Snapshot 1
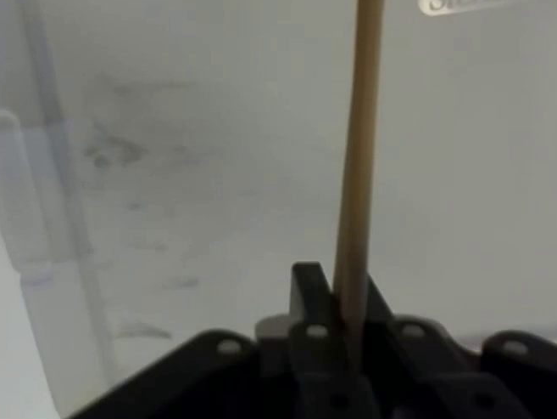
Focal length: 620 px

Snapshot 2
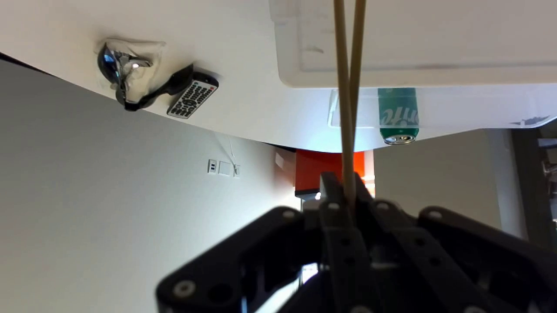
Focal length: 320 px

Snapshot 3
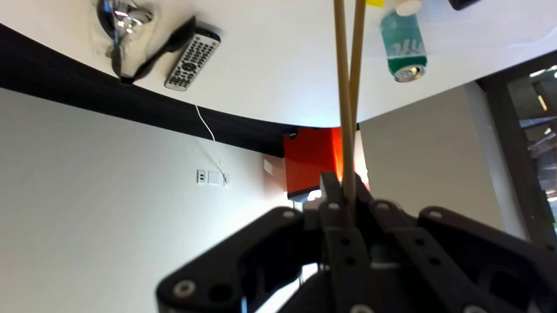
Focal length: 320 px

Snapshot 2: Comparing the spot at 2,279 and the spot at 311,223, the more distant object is the spot at 2,279.
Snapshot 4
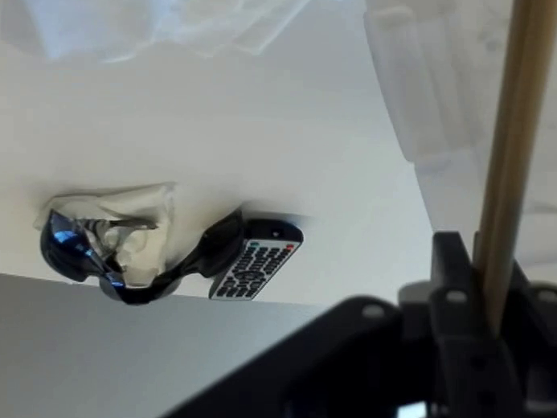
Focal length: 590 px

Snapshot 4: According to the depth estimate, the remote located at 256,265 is fifty-five centimetres from the camera.
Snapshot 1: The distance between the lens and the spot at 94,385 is twenty-three centimetres.
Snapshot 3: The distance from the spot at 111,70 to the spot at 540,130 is two hundred sixty-one centimetres.
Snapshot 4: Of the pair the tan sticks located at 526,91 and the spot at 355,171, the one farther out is the spot at 355,171.
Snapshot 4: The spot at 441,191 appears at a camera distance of twenty-one centimetres.
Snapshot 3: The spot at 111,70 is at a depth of sixty-seven centimetres.
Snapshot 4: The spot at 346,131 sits thirty-eight centimetres from the camera.
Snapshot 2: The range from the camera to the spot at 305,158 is three hundred sixteen centimetres.
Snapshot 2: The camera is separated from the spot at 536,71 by thirty-three centimetres.
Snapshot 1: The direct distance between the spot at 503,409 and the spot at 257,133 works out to thirteen centimetres.
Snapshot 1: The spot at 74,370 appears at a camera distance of twenty-two centimetres.
